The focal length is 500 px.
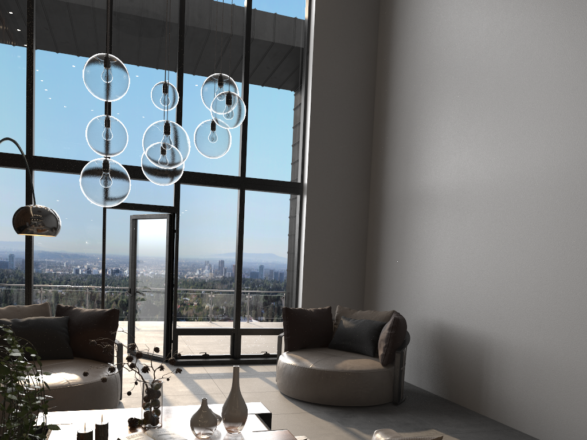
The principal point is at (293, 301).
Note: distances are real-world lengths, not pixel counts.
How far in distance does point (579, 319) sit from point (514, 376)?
2.76 ft

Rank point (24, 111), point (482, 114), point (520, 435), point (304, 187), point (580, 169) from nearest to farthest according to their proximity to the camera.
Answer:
point (580, 169), point (520, 435), point (482, 114), point (24, 111), point (304, 187)

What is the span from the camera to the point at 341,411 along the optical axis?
4.76 m

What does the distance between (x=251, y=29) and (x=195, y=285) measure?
3.50m

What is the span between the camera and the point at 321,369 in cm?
489

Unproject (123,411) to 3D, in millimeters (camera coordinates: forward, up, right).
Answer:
(3281, -716, -1111)

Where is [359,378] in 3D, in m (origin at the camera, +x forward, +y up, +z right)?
(4.84, -0.74, 0.64)

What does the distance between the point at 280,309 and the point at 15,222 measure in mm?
4078

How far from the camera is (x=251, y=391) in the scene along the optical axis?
5.35 m

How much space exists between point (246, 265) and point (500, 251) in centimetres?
344

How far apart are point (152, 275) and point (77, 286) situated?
979 mm

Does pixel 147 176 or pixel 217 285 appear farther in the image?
pixel 217 285

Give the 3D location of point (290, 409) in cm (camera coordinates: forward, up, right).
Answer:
(475, -102, -2)

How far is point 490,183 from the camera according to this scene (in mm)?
4802

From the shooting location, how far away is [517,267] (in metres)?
4.45

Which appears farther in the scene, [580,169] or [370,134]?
[370,134]

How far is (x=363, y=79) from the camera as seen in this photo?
22.9 feet

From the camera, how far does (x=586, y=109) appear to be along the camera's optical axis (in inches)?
150

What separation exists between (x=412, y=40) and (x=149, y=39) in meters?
3.27

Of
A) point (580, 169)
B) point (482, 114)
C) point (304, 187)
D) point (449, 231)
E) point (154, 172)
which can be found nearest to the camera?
point (154, 172)

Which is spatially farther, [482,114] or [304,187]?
[304,187]

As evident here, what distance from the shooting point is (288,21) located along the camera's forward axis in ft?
22.5

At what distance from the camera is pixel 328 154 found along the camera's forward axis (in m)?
6.91
